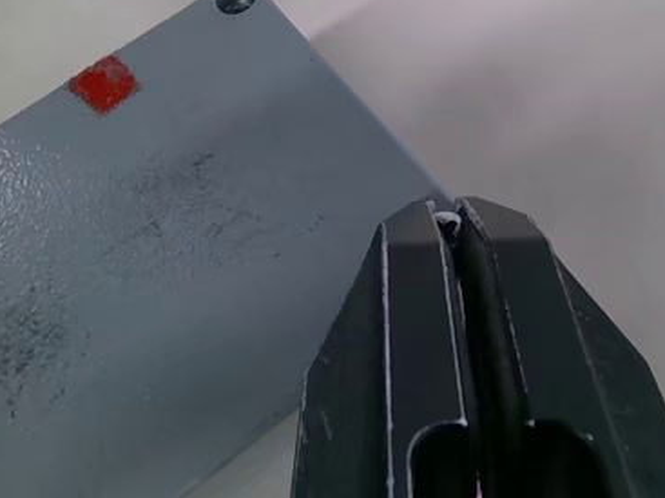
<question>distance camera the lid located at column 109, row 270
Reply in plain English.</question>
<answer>The lid located at column 109, row 270 is at a depth of 116 mm.</answer>
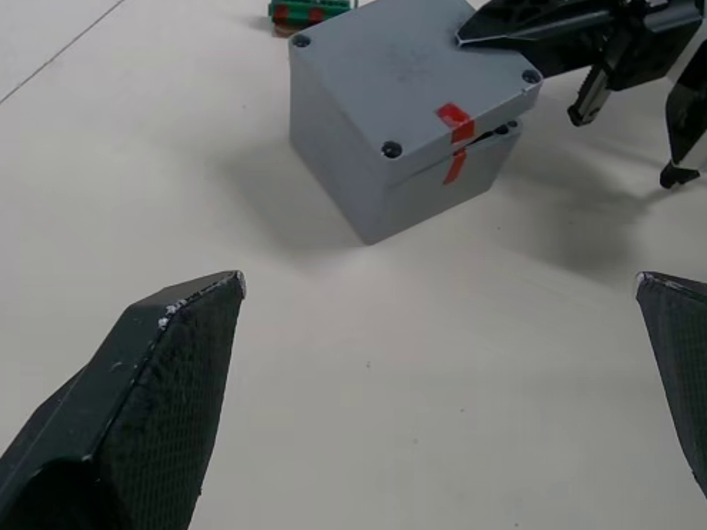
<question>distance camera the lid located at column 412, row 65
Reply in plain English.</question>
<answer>The lid located at column 412, row 65 is at a depth of 222 mm.</answer>
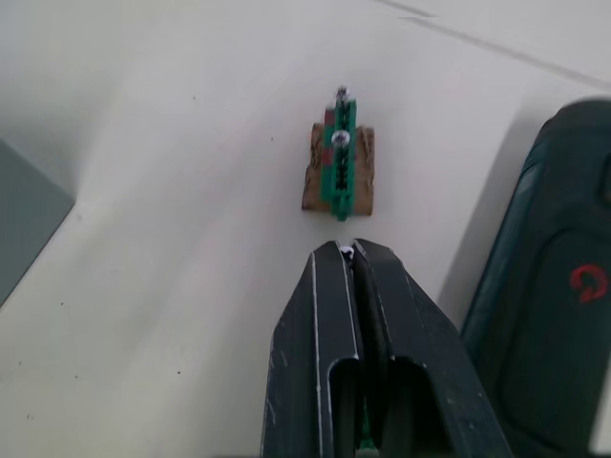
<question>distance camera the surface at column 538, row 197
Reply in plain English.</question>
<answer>The surface at column 538, row 197 is at a depth of 123 mm.</answer>
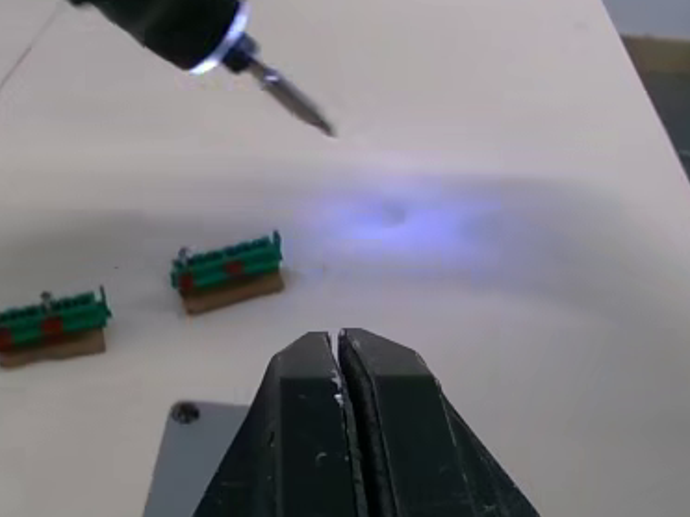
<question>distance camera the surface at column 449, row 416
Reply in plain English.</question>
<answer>The surface at column 449, row 416 is at a depth of 73 mm.</answer>
